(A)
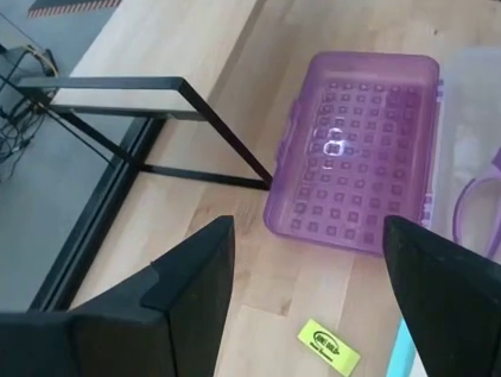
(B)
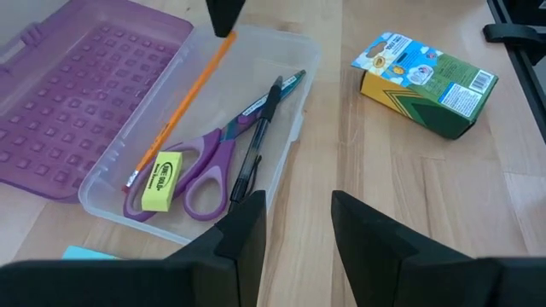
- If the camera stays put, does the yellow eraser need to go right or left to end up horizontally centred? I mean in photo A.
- Left.
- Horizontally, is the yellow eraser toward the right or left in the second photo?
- Left.
